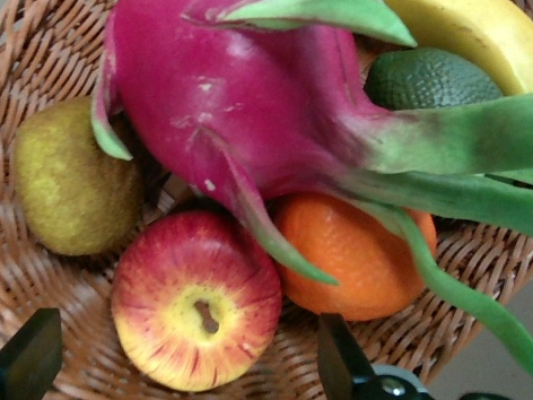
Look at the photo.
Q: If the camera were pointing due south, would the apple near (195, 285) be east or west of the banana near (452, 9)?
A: east
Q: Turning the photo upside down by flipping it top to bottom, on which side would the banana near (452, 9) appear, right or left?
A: right
